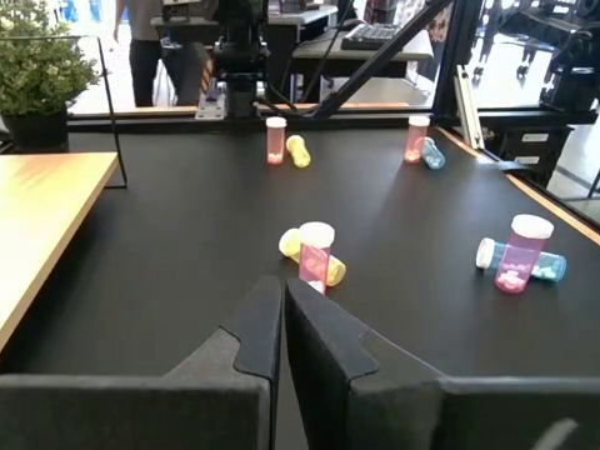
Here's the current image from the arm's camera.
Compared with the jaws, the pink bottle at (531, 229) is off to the right.
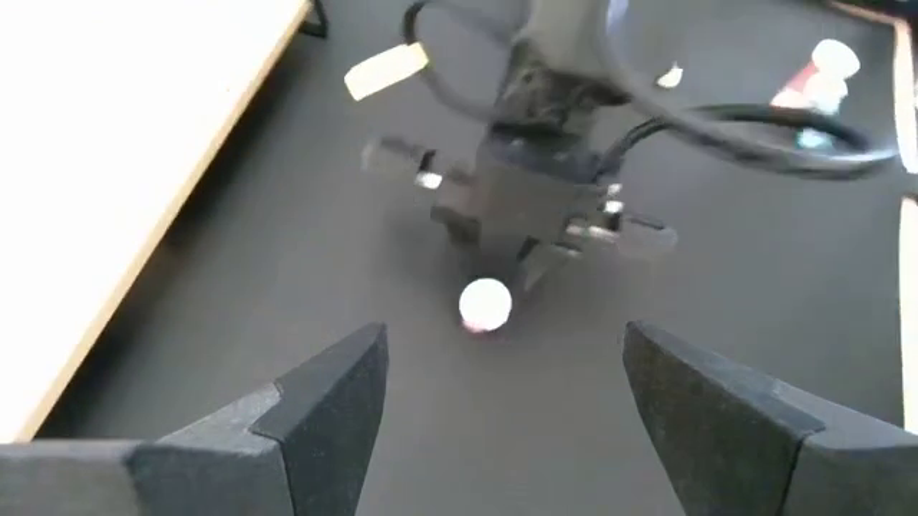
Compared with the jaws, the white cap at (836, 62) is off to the right.
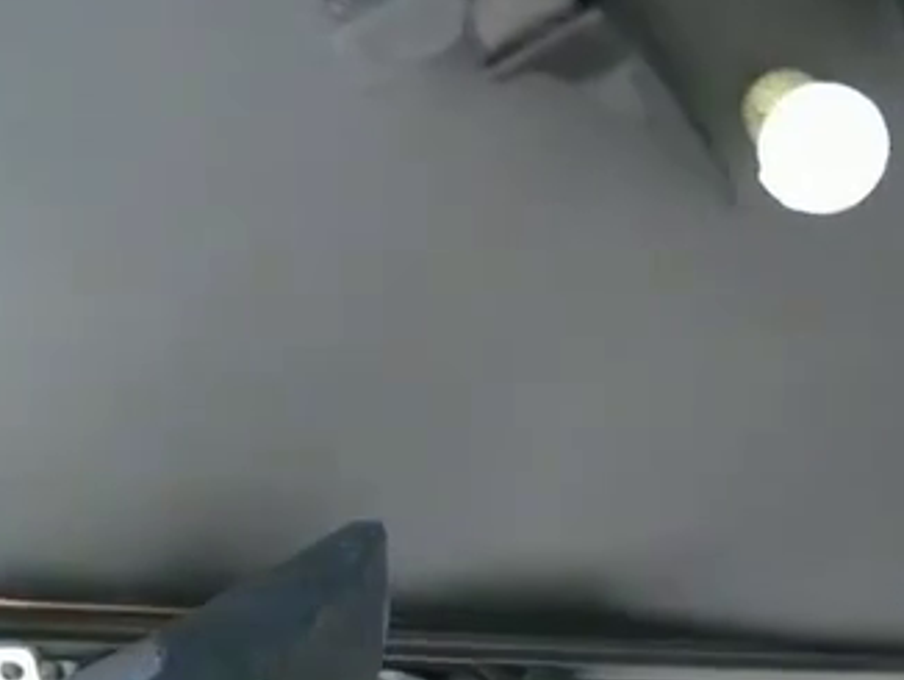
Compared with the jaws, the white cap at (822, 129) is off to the right.
